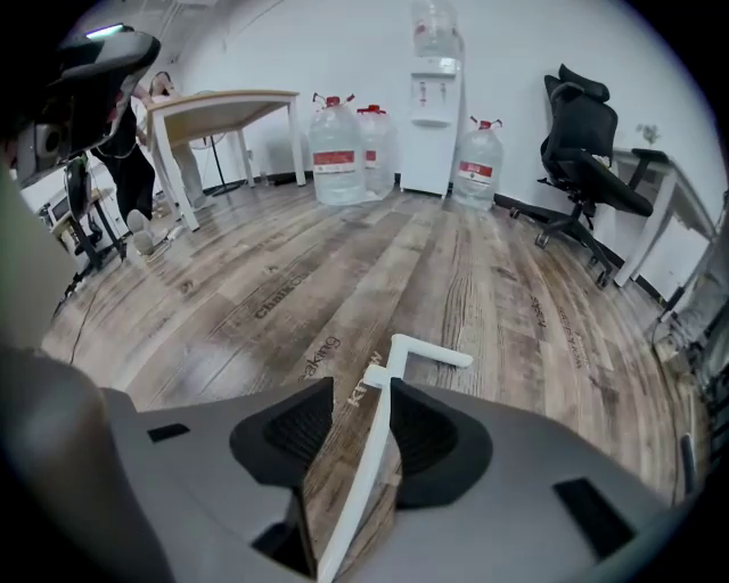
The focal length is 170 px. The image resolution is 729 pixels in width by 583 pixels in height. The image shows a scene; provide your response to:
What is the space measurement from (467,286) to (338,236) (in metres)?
0.39

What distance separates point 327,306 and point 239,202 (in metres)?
1.37

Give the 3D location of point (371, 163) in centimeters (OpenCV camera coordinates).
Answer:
(3.5, -71.1, 78.9)

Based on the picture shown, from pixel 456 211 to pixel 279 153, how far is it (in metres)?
1.86

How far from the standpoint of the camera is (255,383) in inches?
8.32

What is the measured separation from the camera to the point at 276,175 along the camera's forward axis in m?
1.60

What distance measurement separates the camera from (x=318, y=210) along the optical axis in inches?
28.65

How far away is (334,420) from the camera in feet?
0.61

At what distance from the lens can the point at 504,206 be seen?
95.6cm

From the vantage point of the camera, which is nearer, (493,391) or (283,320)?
(493,391)

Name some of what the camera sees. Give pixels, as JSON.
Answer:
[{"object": "table", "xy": [215, 109]}, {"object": "handle", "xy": [371, 461]}]

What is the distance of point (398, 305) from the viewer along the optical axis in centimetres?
31.9

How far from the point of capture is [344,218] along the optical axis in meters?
0.64

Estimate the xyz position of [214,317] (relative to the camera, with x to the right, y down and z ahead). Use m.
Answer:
(-0.318, 0.045, 0.294)

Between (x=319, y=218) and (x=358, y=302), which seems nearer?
(x=358, y=302)

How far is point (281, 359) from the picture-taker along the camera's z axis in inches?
9.50

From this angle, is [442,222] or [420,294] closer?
[420,294]

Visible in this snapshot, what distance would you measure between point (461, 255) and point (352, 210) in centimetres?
50.0
